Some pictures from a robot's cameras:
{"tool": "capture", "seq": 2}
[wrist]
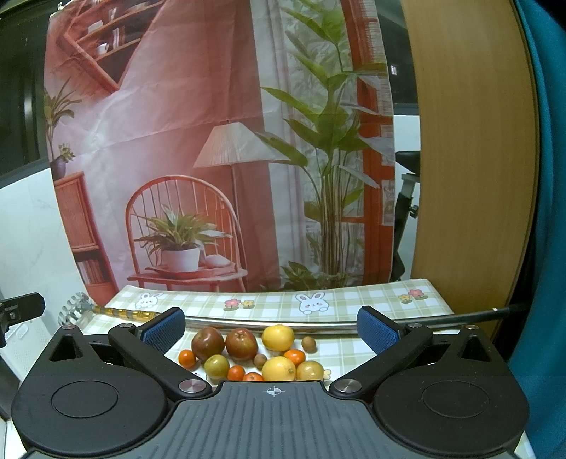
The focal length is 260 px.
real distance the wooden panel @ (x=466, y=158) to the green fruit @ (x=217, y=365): 65.7 cm
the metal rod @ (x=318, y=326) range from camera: 50.1 cm
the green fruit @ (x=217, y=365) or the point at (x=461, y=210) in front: the green fruit @ (x=217, y=365)
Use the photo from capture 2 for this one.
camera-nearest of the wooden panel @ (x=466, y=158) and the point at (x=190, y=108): the wooden panel @ (x=466, y=158)
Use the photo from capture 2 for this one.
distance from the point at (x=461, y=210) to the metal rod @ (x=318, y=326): 42.1 cm
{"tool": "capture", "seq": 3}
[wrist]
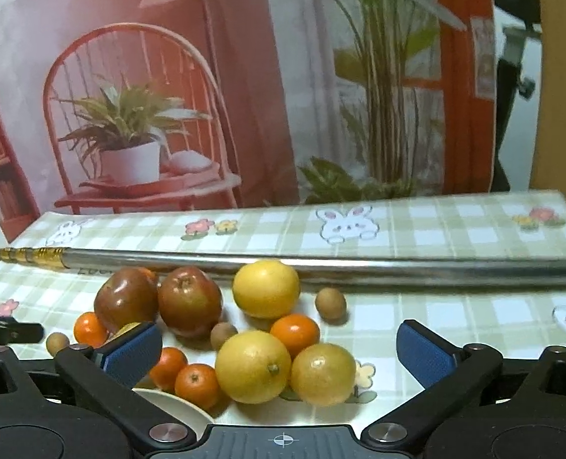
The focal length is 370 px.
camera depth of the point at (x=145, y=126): 66.6 cm
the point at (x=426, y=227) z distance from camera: 42.1 cm
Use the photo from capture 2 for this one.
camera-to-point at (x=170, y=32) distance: 56.0 cm
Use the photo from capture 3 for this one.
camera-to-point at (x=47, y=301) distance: 40.0 cm
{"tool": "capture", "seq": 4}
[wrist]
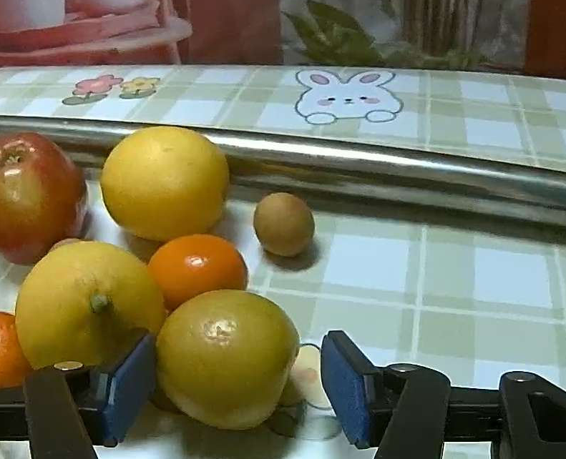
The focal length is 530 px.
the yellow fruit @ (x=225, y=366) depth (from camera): 13.4 cm
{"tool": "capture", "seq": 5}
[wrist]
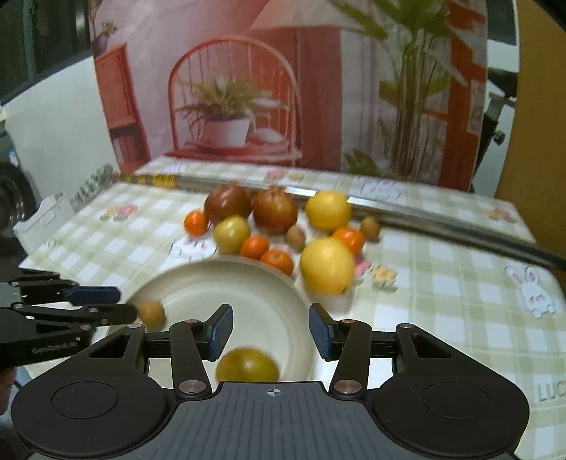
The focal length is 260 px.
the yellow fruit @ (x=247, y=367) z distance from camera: 16.3 cm
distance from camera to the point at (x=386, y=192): 43.1 cm
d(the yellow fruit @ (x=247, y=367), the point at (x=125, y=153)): 96.9 cm
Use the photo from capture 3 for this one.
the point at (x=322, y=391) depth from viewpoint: 22.9 cm
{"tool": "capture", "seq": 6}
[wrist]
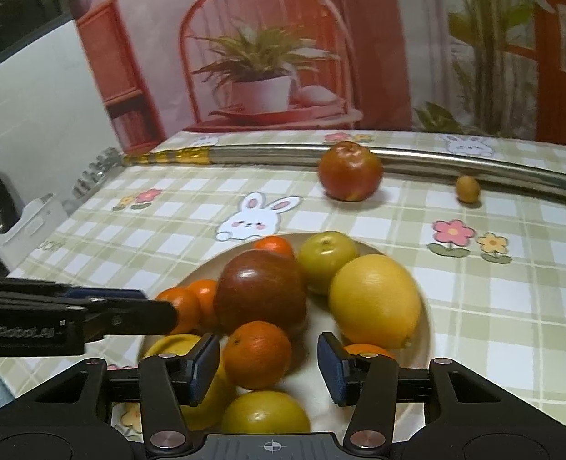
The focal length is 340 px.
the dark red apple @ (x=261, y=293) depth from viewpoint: 19.2 cm
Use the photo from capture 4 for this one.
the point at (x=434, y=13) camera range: 53.5 cm
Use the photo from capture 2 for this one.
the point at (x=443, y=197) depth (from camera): 52.7 cm
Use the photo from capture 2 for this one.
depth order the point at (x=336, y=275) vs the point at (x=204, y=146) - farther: the point at (x=336, y=275)
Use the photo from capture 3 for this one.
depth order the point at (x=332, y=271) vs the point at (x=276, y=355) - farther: the point at (x=332, y=271)
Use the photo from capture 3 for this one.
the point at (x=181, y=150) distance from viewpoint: 69.3 cm
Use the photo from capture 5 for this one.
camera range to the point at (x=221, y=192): 34.4 cm
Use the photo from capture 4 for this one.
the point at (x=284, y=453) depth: 16.9 cm
